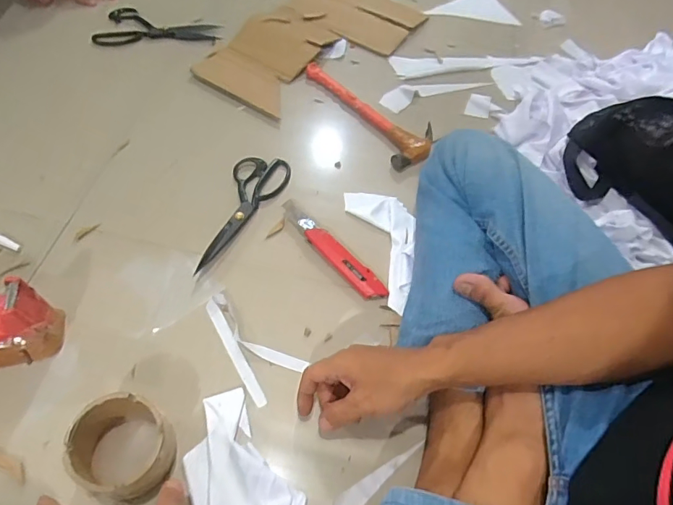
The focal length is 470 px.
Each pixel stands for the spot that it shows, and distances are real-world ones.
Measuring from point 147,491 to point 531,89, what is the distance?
0.847m

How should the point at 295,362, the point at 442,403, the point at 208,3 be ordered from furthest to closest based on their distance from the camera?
the point at 208,3 > the point at 295,362 > the point at 442,403

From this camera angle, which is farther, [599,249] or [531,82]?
[531,82]

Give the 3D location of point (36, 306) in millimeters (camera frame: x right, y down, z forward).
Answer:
(-317, 57, 501)

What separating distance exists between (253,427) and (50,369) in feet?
0.775

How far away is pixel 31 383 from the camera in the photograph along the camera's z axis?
1.697 feet

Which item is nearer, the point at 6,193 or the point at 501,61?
the point at 6,193

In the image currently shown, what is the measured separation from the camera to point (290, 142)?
76.0cm

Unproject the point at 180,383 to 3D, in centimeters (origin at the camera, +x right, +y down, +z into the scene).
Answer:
(-17.3, 14.5, 52.7)

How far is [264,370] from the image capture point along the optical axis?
21.51 inches

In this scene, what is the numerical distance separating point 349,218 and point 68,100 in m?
0.515

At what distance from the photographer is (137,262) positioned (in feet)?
1.966

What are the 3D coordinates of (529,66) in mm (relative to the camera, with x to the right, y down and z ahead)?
(367, -354, 903)

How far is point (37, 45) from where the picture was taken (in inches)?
33.68

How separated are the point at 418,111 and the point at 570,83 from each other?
0.298 metres

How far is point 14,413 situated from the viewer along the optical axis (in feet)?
1.634

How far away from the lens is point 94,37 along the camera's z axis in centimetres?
86.8

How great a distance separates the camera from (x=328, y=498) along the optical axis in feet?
1.580

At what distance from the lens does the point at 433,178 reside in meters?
0.600

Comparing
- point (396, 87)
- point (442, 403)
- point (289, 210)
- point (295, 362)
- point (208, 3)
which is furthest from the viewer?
point (208, 3)

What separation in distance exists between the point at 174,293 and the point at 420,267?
300mm

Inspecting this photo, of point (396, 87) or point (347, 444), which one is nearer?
point (347, 444)

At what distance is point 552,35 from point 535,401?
88.1cm
